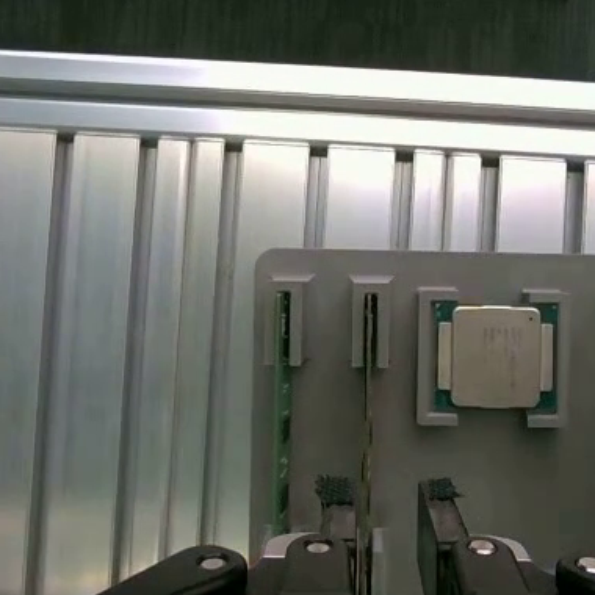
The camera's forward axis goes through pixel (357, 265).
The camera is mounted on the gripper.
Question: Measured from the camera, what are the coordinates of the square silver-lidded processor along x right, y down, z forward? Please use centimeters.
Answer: 5.9, 3.1, 26.3

